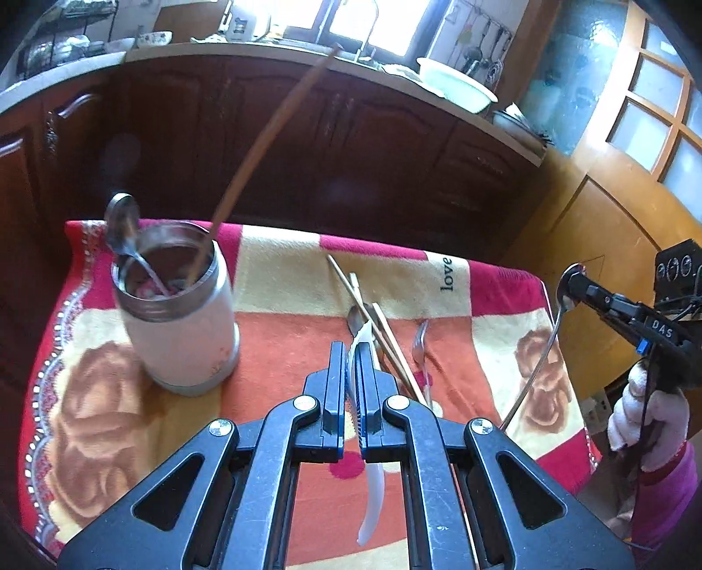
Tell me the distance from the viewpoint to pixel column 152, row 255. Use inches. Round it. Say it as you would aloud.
Seven inches.
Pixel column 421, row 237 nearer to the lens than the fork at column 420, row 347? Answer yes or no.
No.
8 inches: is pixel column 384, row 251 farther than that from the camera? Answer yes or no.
Yes.
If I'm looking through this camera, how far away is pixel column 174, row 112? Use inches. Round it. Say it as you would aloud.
Twenty-five inches.
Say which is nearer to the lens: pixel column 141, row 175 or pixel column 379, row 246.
Pixel column 379, row 246.
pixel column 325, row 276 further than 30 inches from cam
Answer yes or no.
No.
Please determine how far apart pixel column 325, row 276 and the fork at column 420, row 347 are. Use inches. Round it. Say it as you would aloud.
Six inches.
